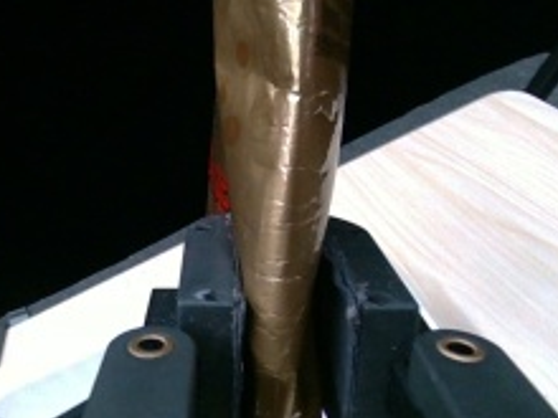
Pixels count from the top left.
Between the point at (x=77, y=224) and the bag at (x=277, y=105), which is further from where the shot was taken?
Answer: the point at (x=77, y=224)
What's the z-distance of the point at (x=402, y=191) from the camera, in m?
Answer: 0.47 meters
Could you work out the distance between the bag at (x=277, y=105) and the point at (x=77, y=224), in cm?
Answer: 103 centimeters
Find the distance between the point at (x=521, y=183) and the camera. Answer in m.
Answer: 0.44 meters
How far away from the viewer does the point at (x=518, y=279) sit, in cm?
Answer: 38 centimeters
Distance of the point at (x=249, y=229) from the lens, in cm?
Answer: 8 centimeters
